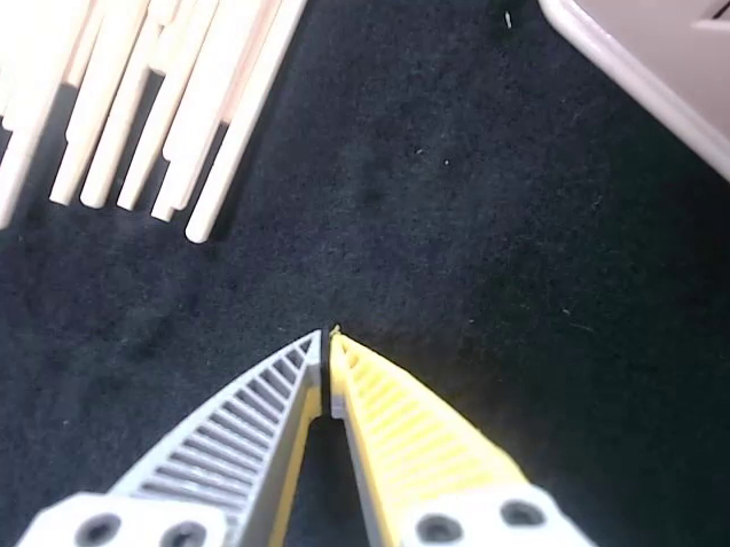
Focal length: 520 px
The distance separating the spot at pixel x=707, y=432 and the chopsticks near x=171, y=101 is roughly 178 millimetres.
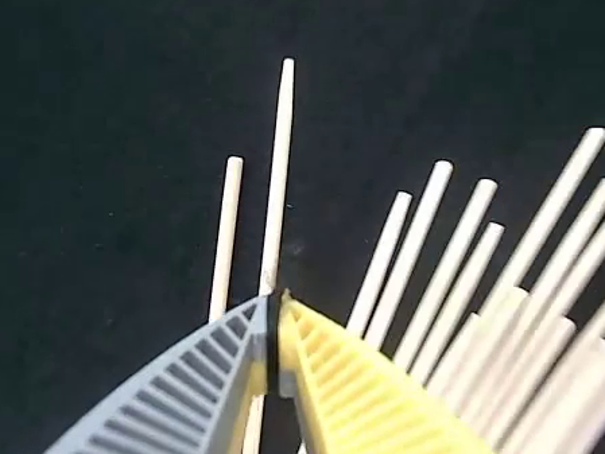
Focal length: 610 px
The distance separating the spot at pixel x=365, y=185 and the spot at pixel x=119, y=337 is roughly 103 millimetres.
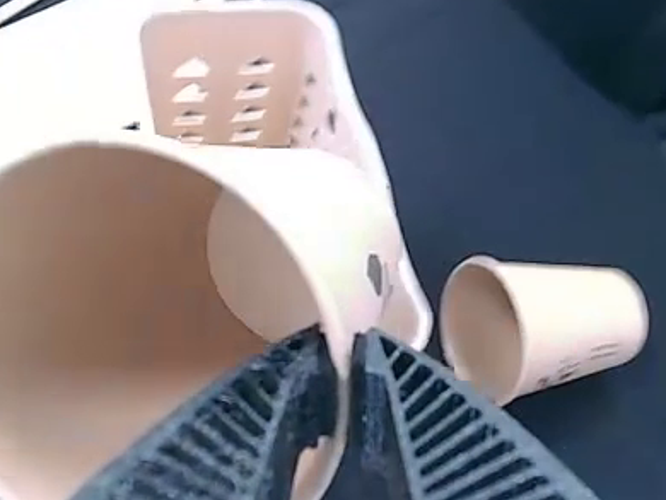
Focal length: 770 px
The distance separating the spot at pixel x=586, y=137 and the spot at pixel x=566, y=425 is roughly 189 millimetres.
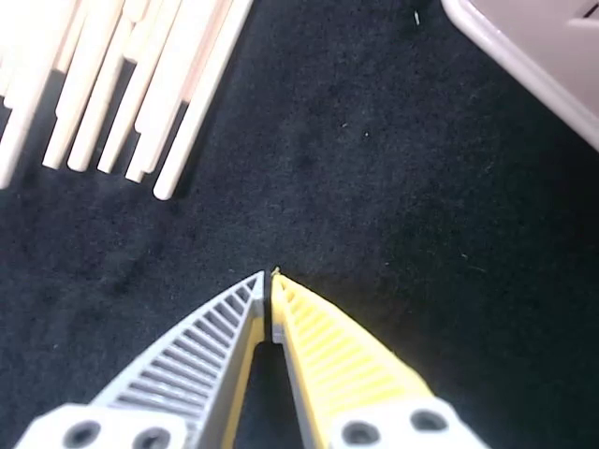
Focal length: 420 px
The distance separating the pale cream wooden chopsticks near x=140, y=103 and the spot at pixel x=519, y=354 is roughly 161 millimetres.
